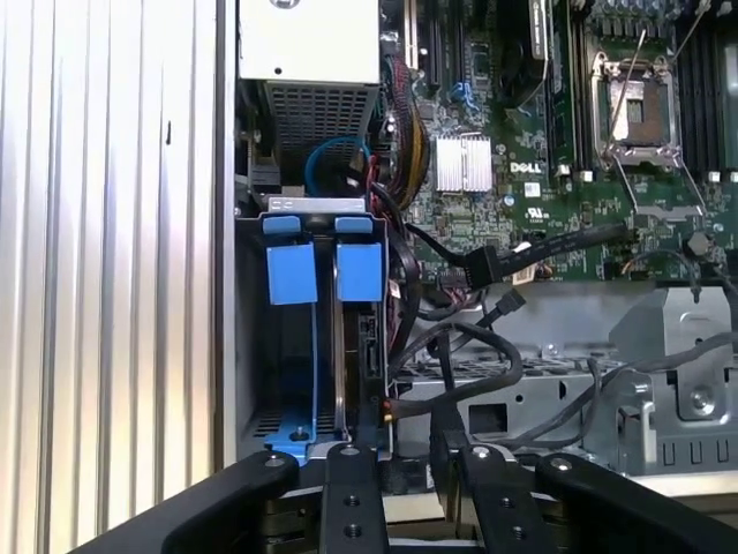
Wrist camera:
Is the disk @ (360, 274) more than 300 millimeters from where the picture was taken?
No.

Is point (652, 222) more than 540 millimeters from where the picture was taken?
No.

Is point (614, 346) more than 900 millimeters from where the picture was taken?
No.

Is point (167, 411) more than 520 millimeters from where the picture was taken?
No.

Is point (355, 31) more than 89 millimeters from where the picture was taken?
Yes.

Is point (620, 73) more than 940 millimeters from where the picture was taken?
No.

